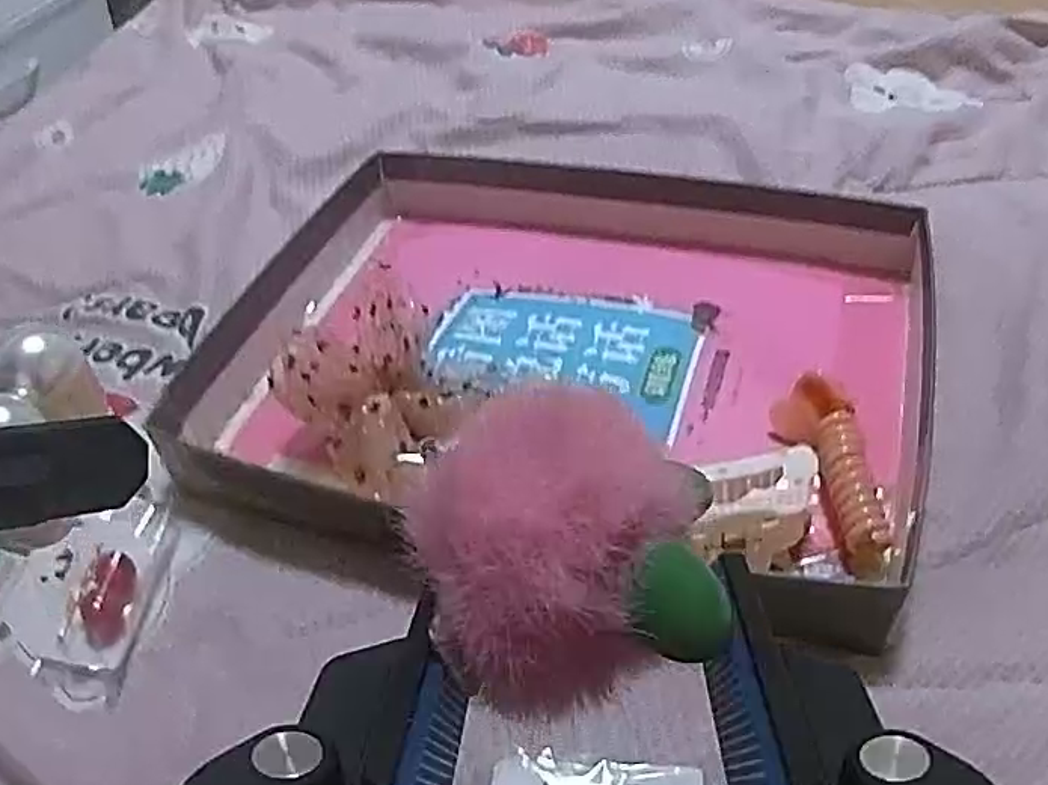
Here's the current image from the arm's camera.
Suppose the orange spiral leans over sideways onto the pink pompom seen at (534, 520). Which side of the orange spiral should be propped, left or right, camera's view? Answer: left
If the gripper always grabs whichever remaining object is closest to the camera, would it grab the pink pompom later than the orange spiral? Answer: no
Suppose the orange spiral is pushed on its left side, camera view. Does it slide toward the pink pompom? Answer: no
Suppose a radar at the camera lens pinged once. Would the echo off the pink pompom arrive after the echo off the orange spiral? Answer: no
